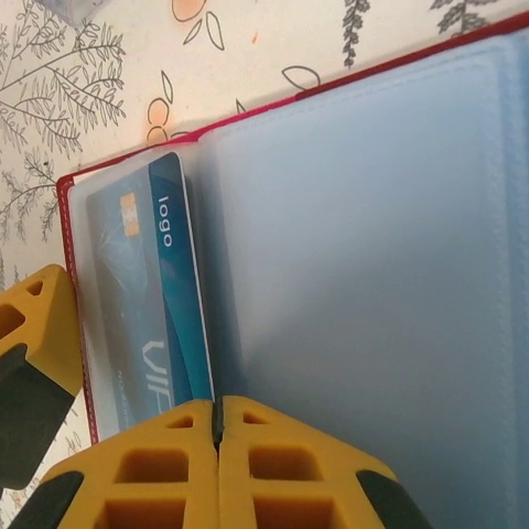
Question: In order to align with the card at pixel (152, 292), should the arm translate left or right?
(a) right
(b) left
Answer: b

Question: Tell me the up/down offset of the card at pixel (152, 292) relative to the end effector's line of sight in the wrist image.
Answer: 1.7 centimeters up.

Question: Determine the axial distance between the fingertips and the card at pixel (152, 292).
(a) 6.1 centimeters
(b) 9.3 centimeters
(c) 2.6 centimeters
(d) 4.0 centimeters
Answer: c

